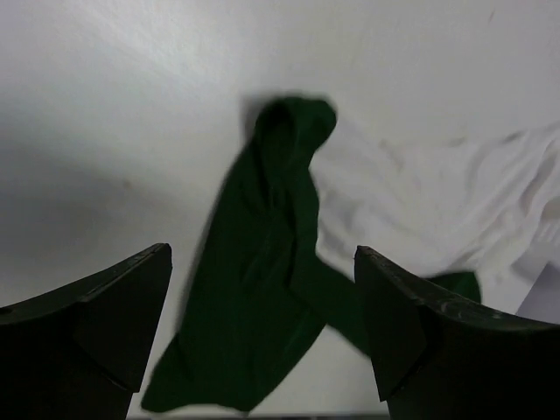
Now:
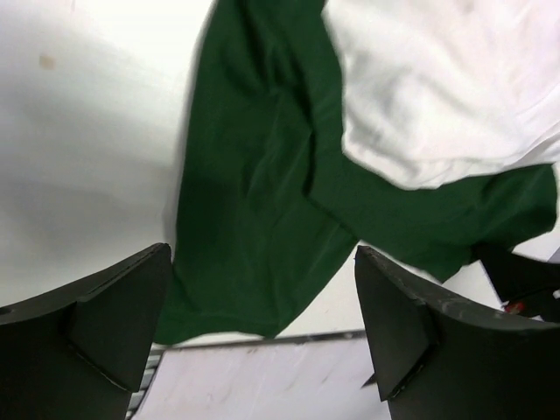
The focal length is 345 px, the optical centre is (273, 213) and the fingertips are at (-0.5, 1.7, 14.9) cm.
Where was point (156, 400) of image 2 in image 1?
out of view
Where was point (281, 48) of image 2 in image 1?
[280, 184]
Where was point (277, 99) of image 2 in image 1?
[273, 217]
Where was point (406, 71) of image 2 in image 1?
[361, 204]
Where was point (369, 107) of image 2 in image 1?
[336, 224]
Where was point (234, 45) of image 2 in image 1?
[250, 181]
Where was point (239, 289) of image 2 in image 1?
[226, 361]
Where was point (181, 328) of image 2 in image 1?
[173, 396]
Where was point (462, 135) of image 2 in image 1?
[403, 246]
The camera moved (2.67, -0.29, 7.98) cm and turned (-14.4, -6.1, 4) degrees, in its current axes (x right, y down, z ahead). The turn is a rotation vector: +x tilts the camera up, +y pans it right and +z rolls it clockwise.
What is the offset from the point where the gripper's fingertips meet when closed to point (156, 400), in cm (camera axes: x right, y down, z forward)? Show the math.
Match in image 1: out of view, so can't triangulate
Depth ≈ 33.0 cm
Right of the camera ≈ -11.4 cm
Down from the camera ≈ 18.1 cm
Offset = (right, down, depth) − fingertips = (-11.4, 18.1, 33.0) − (-0.5, 1.7, 14.9) = (-10.9, 16.4, 18.1) cm
Between the fingers? no
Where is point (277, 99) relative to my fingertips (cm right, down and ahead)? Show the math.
Match in image 1: (273, 217)
Lens distortion: small
With the camera's turn undone = (273, 217) rotated by (14.4, 6.1, -4) degrees = (308, 127)
Shift in x = 308 − 277 = 31 px
Pixels from centre = 308 − 273 = 35 px
Depth = (focal length × move right − pixels from centre × move ahead) / shift = (345 × 2.67 − 35 × 7.98) / 31 = (921.15 − 279.3) / 31 = 641.85 / 31 = 20.7 cm
Right of the camera = (x − centre x) × depth / focal length = (277 − 273) × 20.7 / 345 = 0.2 cm
Down from the camera = (y − centre y) × depth / focal length = (99 − 213) × 20.7 / 345 = -6.8 cm
Offset = (right, down, depth) − fingertips = (0.2, -6.8, 20.7) − (-0.5, 1.7, 14.9) = (0.7, -8.5, 5.8) cm
Between the fingers? no
